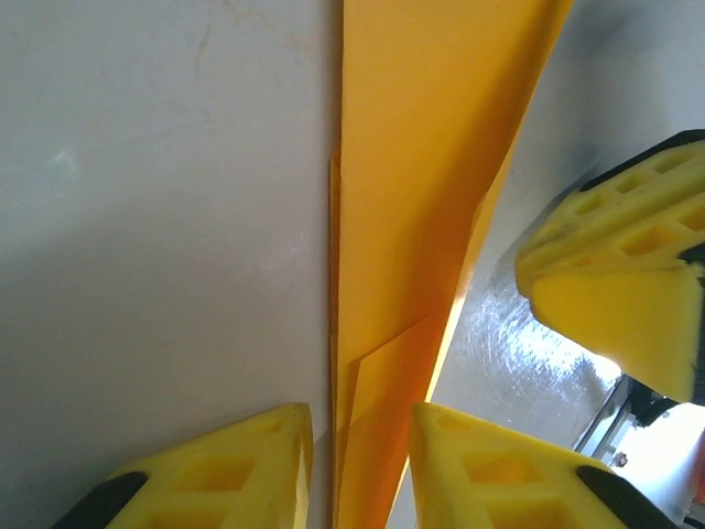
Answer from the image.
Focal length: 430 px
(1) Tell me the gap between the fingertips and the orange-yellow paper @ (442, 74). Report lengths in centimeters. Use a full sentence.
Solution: The gap from the gripper tips to the orange-yellow paper is around 8.1 cm.
